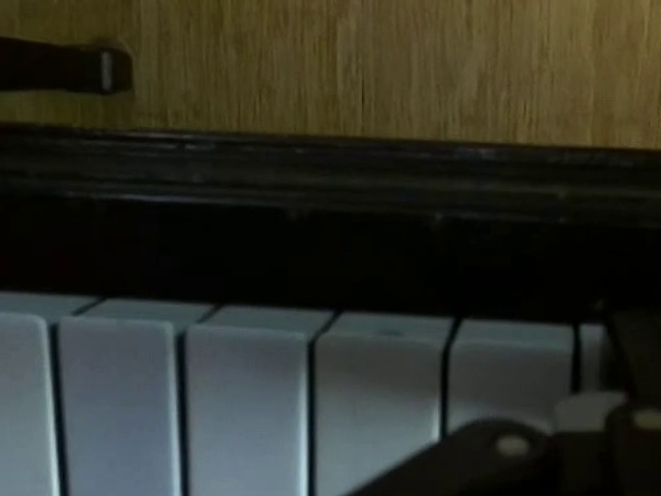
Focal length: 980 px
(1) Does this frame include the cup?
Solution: No.
(2) What's the distance to pixel <612, 86> from the camera position, in cm?
Solution: 85.7 cm.
(3) Next: pixel <285, 66> or the white keys at <123, 440>, which is closer to the camera?
Solution: The white keys at <123, 440>.
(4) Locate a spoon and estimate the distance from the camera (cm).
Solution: No spoon in this image.
